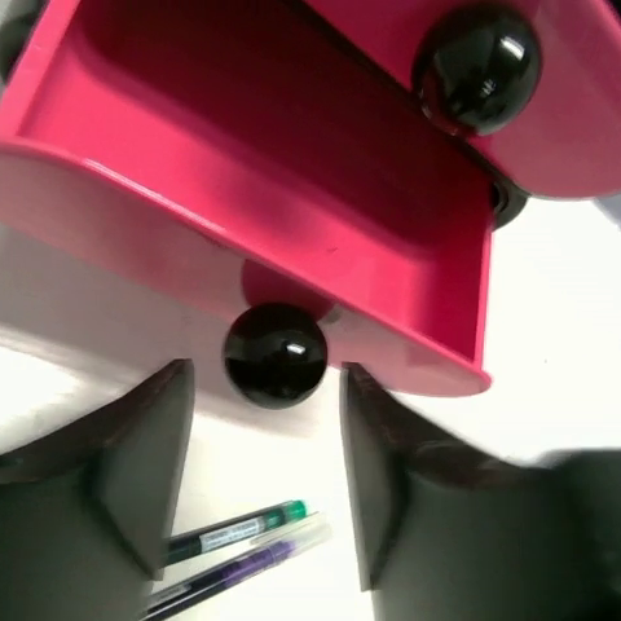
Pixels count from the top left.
Prompt: Give me the fingertip distance to the round black knob.
Response: 1.5 cm

Prompt: how far the thin purple pen at pixel [220, 580] from gripper fingers
Response: 12.5 cm

Prompt: The thin green-ended pen at pixel [241, 528] closer than 8.8 cm to the fingertips? Answer yes or no.
Response: no

